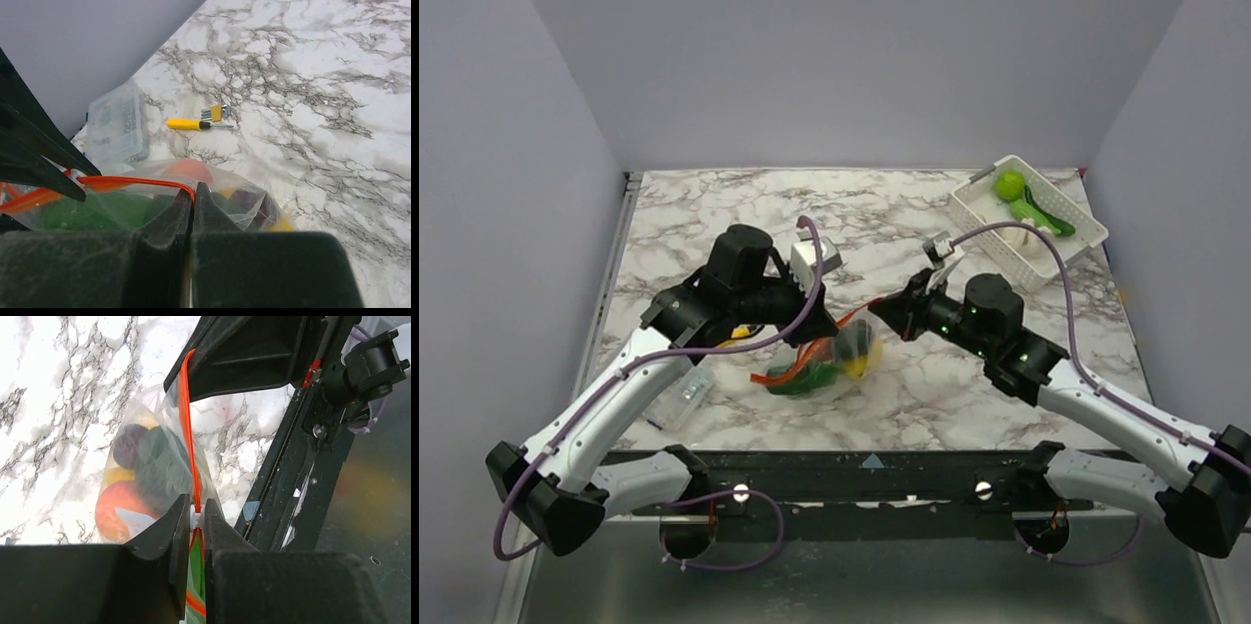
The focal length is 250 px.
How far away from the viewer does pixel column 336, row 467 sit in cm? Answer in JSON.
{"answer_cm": 48.4}
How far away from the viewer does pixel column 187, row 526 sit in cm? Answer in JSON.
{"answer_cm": 9.7}
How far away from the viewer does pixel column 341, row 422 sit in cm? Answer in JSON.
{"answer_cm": 49.8}
